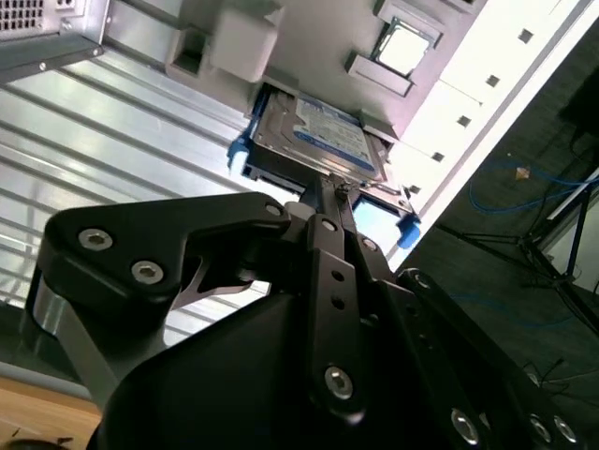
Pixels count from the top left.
Input: For pixel [580, 279] and pixel [155, 365], how much farther from the camera is the first?
Output: 125.4 centimetres farther.
Input: Estimate the camera's range to pixel [580, 82].
Output: Roughly 106.0 centimetres.
Input: How much further from the camera does pixel [579, 97] appear to be than pixel [577, 25]?
Output: Pixel [579, 97] is 78.6 centimetres farther back.
Input: If I drew a straight line from pixel [395, 201] to pixel [155, 365], how long would it be?
Output: I'd say 18.0 centimetres.
Input: Could you check which is nearer to the camera, pixel [395, 201] or pixel [552, 406]?
Output: Pixel [552, 406] is nearer the lens.
Input: Tell me the distance between pixel [580, 279] and pixel [577, 25].
Output: Estimated: 133.7 centimetres.
